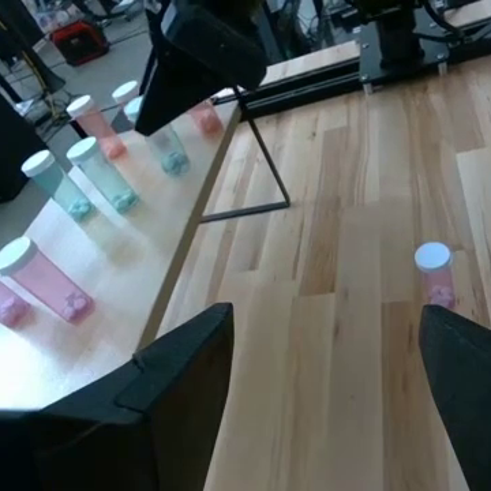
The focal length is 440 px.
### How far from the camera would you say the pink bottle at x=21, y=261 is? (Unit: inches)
about 10.7 in

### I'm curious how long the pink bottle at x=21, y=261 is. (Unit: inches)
about 2.7 in

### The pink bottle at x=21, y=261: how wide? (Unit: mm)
about 23 mm

